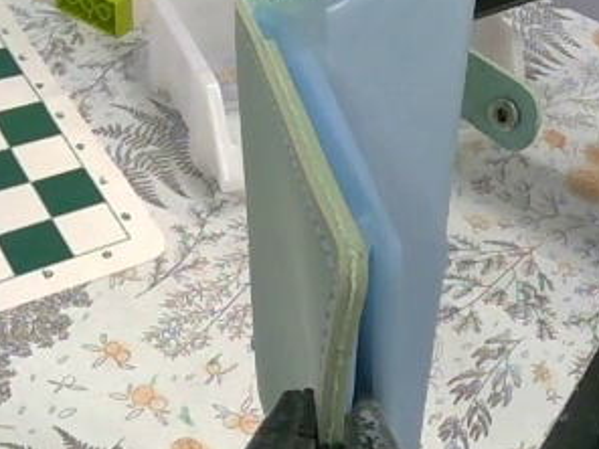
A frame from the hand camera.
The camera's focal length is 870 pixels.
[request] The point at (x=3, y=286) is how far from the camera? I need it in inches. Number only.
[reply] 20.4
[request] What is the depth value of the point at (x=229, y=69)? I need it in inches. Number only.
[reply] 26.8
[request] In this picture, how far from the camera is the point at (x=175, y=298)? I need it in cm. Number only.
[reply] 52.8
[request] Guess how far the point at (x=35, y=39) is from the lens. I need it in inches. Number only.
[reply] 27.3
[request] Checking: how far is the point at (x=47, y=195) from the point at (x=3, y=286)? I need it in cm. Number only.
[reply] 8.0
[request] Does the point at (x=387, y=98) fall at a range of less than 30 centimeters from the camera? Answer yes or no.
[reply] yes
